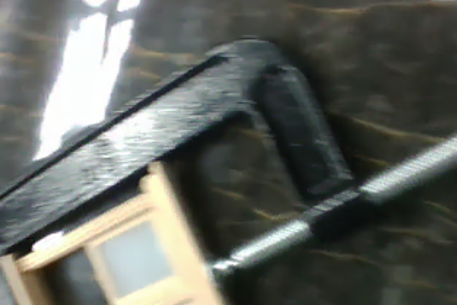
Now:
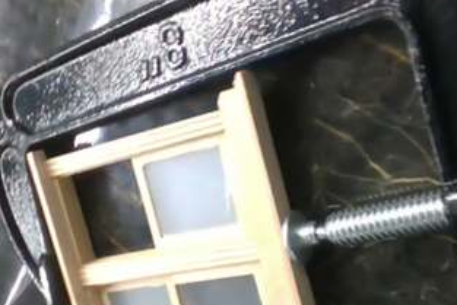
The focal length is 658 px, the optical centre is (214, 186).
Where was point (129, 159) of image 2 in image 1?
[83, 246]
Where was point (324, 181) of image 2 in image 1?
[228, 230]
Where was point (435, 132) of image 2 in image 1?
[288, 174]
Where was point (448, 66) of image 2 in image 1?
[286, 133]
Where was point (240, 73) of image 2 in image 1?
[156, 163]
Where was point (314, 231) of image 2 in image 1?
[229, 263]
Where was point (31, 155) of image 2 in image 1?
[4, 258]
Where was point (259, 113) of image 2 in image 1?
[173, 188]
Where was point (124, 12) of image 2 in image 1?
[68, 139]
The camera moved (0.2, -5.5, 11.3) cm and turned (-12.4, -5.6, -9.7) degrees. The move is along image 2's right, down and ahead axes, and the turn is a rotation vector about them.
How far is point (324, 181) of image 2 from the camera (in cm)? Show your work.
In image 1: (228, 230)
Lens distortion: small
With the camera's turn undone = (228, 230) rotated by (12.4, 5.6, 9.7) degrees = (297, 94)
Shift in y = 94 − 181 = -87 px
Pixels from centre = 94 − 186 = -92 px
Depth = (focal length × move down − pixels from centre × move ahead) ÷ shift = (658 × (-5.5) − (-92) × 11.3) ÷ (-87) = (-3619 − (-1039.6)) ÷ (-87) = -2579.4 ÷ (-87) = 29.6 cm
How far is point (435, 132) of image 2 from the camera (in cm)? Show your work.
In image 1: (288, 174)
Lens distortion: small
With the camera's turn undone = (288, 174) rotated by (12.4, 5.6, 9.7) degrees = (370, 47)
Shift in y = 47 − 132 = -85 px
Pixels from centre = 47 − 186 = -139 px
Depth = (focal length × move down − pixels from centre × move ahead) ÷ shift = (658 × (-5.5) − (-139) × 11.3) ÷ (-85) = (-3619 − (-1570.7)) ÷ (-85) = -2048.3 ÷ (-85) = 24.1 cm
